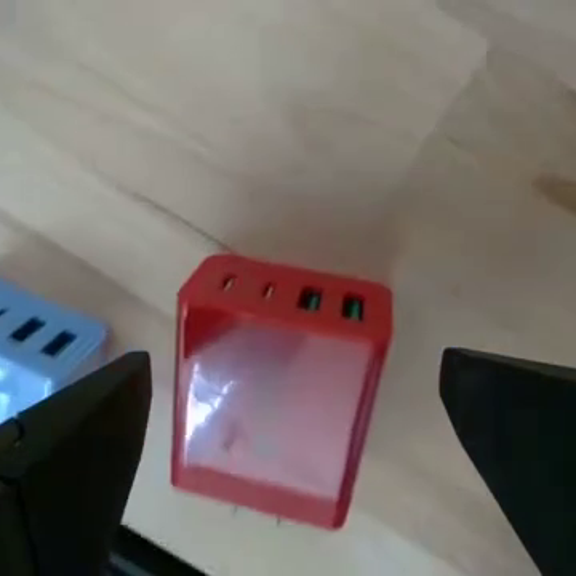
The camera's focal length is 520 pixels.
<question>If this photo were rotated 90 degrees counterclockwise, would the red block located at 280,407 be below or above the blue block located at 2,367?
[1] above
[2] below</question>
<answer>[1] above</answer>
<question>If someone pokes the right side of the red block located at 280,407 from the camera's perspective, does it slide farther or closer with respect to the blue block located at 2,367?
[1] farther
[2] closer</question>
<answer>[2] closer</answer>
